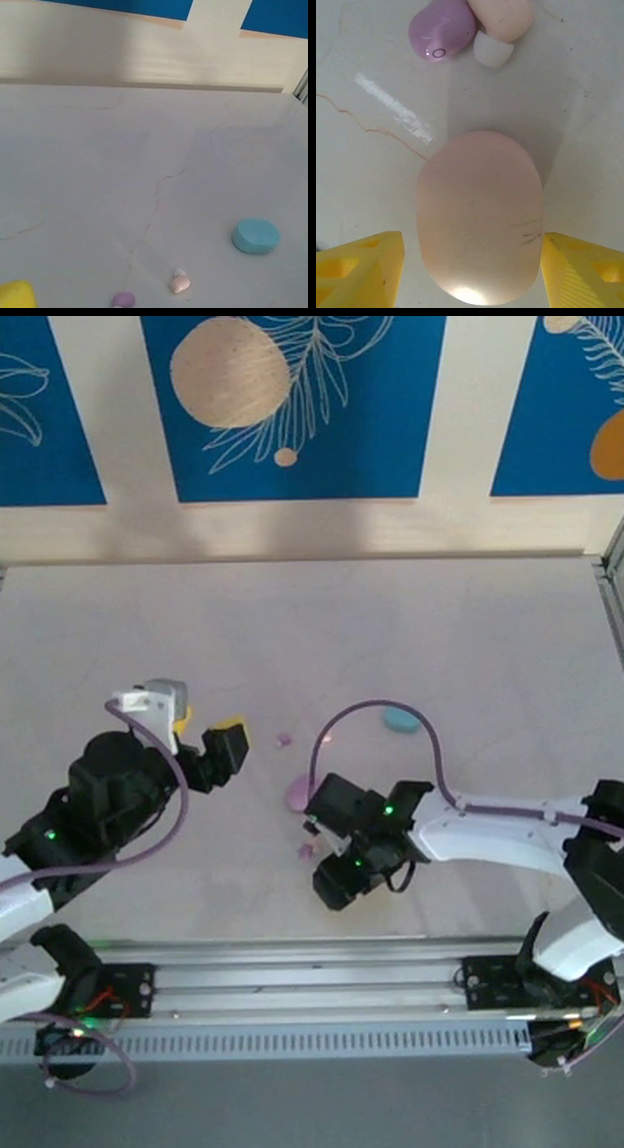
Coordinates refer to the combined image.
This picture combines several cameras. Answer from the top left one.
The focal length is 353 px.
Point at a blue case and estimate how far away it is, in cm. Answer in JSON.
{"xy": [255, 235], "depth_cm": 43.2}
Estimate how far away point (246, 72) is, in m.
0.783
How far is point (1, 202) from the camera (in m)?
0.386
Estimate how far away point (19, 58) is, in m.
0.546
